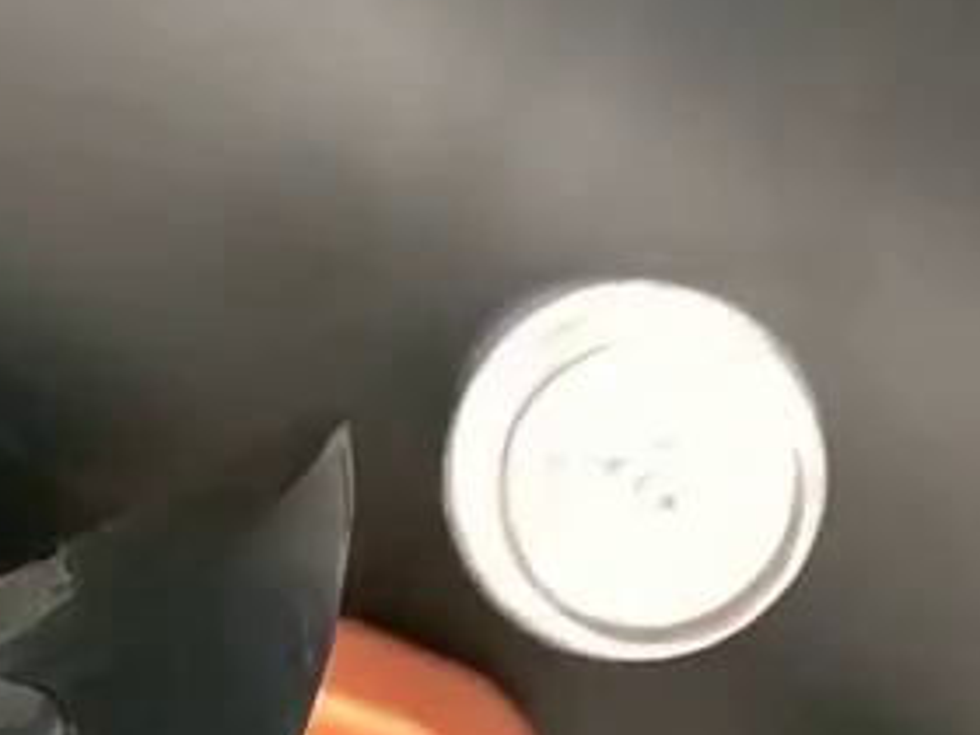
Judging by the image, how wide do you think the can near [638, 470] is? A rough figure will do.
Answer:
Approx. 63 millimeters.
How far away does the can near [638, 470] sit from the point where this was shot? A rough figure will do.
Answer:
Approx. 189 millimeters.
